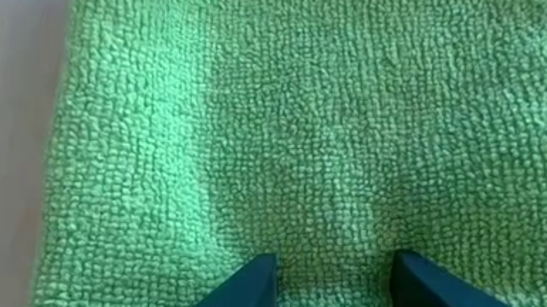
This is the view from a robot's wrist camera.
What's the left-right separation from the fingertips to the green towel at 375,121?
0.009 metres to the right
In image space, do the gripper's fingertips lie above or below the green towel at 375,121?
below
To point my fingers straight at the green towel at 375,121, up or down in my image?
up
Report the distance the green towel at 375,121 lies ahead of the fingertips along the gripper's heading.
about 0.019 metres
